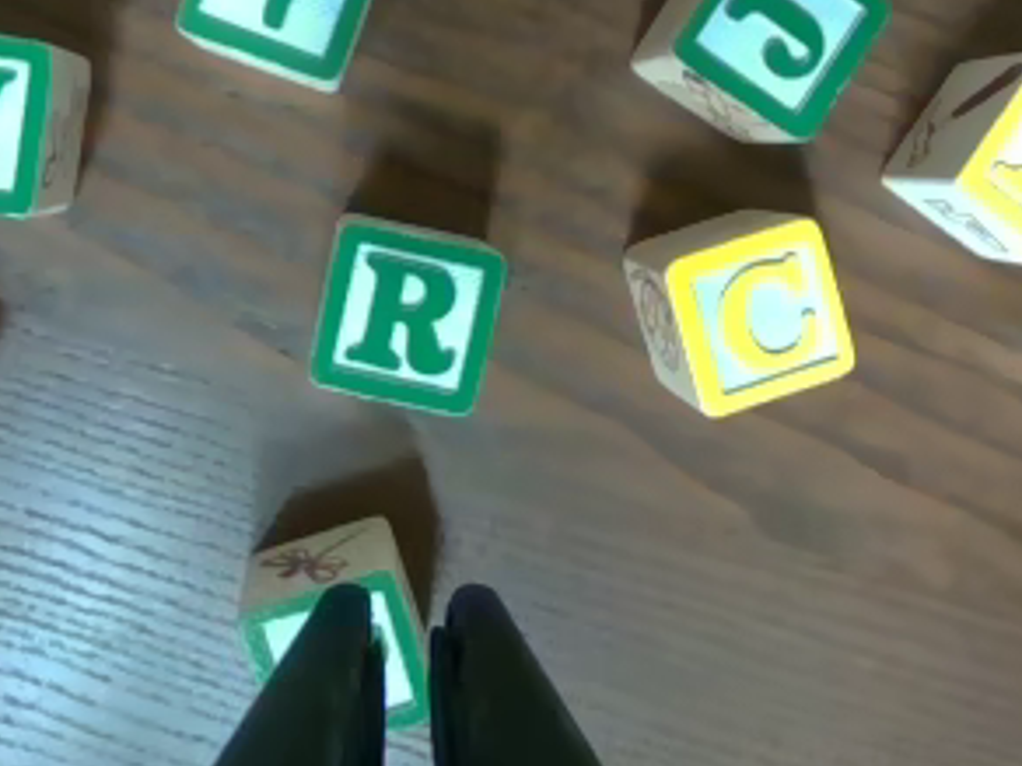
Tell me how wide the yellow block near (x=764, y=337) is. Give it in cm.
Answer: 3.0
Kindly provide the distance between the yellow block near (x=764, y=337) and the small green-faced wooden cube near (x=344, y=557). Give it in cm.
Answer: 8.7
